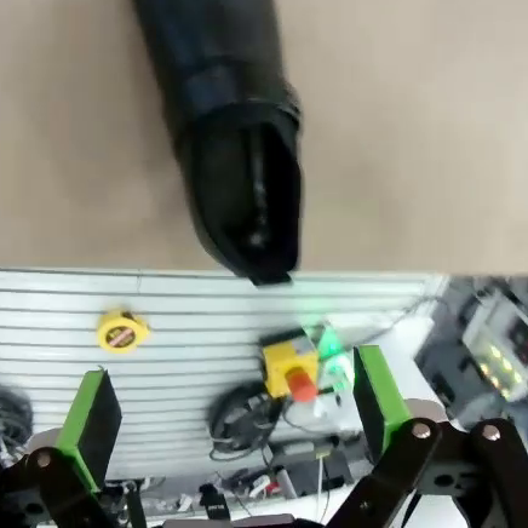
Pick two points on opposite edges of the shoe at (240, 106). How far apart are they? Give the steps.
Physical span ~ 7.3 cm
Endpoints: (166, 124), (294, 94)
Apparent span = sqrt((294 - 166)**2 + (124 - 94)**2) = 131 px
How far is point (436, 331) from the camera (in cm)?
226.8
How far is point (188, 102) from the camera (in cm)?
21.7
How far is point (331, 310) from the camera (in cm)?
65.8
